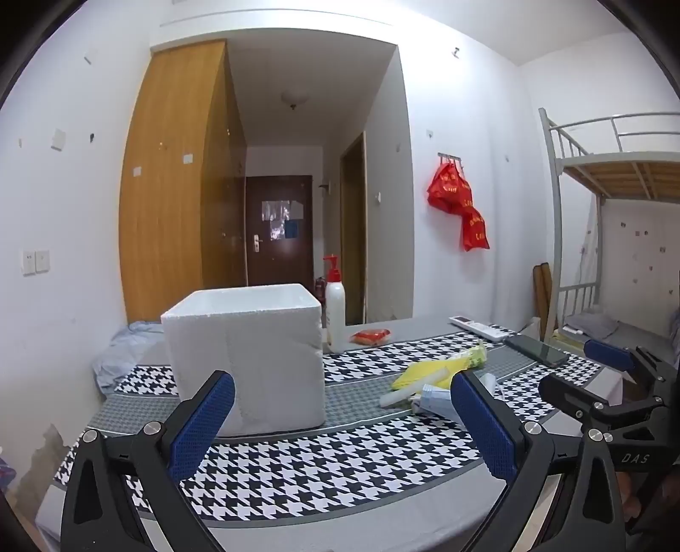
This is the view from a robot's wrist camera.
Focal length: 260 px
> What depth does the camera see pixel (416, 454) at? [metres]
Around 0.250 metres.
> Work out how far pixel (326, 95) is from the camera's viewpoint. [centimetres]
Maybe 214.8 centimetres.
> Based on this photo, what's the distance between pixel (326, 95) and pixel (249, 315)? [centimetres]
Roughly 283.7 centimetres.
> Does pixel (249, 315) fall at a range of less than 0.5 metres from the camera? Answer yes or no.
yes
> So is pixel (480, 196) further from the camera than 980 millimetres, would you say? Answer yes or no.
yes
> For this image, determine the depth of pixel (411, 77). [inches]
Somewhere near 52.3 inches.
